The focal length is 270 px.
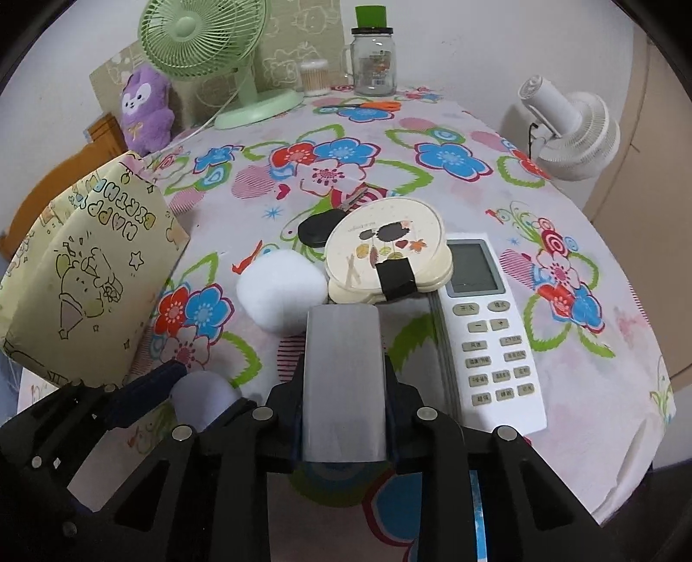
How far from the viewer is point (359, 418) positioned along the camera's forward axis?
3.02 inches

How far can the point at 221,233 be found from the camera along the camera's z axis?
0.648 feet

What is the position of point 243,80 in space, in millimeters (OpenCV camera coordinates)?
(-176, -379, 329)

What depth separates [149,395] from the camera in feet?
0.342

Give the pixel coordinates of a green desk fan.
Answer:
[200, 37]

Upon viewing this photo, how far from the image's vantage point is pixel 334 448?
0.072 meters

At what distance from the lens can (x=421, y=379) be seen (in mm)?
124

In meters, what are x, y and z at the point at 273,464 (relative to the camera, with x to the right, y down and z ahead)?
(-0.020, 0.048, 0.064)

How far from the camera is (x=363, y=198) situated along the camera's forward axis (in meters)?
0.203

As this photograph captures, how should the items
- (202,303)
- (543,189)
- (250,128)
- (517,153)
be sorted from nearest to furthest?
(202,303)
(543,189)
(517,153)
(250,128)

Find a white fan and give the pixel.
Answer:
(570, 129)

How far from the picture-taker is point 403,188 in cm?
20.6

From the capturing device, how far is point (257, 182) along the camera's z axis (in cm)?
23.3

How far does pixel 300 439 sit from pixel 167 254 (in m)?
0.176

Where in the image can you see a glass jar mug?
[374, 60]

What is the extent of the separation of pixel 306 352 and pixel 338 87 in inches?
22.59

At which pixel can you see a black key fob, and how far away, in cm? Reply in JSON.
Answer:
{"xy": [317, 229], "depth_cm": 18.4}

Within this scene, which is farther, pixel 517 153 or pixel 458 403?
pixel 517 153

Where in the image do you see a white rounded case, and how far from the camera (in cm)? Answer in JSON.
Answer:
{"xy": [280, 290], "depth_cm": 13.9}

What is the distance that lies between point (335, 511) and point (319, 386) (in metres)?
0.069

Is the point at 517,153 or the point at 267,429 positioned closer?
the point at 267,429

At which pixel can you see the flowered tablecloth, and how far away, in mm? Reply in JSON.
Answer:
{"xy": [433, 129], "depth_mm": 278}

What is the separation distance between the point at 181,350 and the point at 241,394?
0.177 ft
